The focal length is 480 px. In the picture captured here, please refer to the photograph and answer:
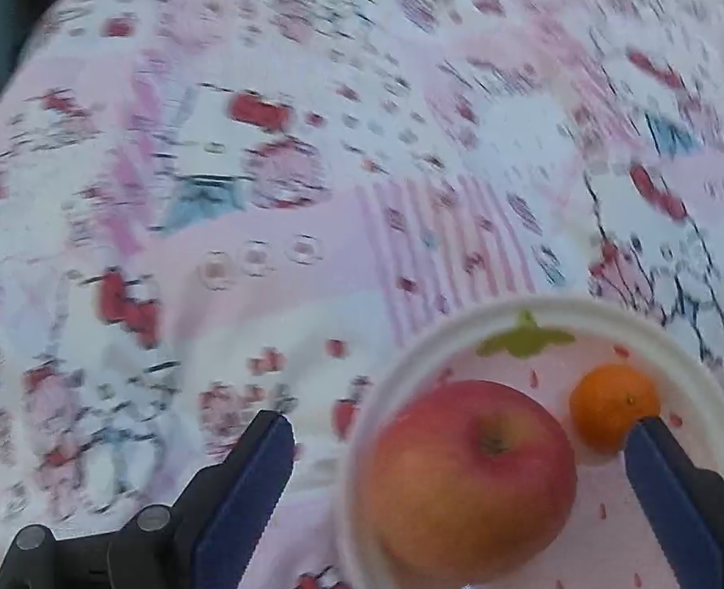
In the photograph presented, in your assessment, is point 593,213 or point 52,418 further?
point 593,213

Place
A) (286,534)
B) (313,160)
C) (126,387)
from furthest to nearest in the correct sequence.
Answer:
(313,160), (126,387), (286,534)

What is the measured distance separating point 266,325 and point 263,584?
0.116 meters

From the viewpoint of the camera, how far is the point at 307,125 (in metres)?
0.293

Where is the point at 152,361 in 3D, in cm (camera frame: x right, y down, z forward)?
(-10.8, 3.3, 22.9)

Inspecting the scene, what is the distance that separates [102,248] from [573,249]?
26.4 centimetres

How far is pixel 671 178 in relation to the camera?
262mm

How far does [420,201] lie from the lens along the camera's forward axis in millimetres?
255

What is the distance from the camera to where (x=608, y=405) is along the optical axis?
0.190 metres

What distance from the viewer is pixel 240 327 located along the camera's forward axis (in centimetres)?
22.6

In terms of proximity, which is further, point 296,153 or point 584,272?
point 296,153

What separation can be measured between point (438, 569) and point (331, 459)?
71mm

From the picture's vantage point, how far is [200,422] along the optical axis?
221 mm

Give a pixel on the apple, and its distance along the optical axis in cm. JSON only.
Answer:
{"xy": [471, 478], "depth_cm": 14.2}

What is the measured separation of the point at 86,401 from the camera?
0.213m

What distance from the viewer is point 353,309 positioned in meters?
0.225

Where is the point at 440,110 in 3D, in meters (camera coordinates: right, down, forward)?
(0.048, -0.120, 0.297)

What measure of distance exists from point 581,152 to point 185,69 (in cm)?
28.9
